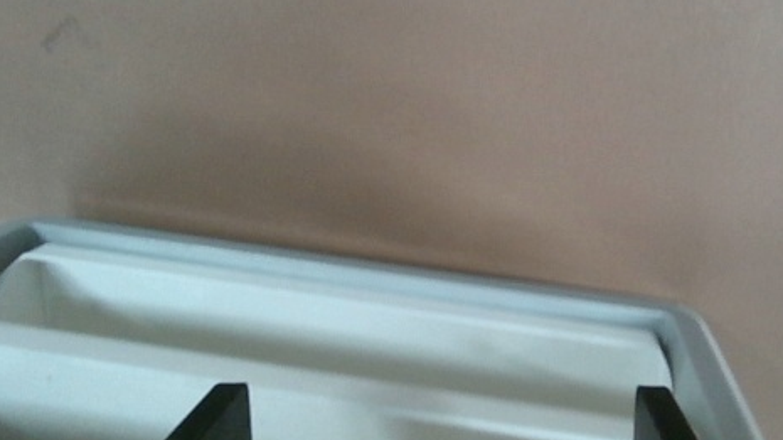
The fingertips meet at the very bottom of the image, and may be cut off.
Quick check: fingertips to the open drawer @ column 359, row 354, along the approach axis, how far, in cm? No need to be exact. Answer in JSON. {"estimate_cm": 9}
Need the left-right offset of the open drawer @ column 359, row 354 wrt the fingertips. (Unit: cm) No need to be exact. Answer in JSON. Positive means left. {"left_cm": 4}
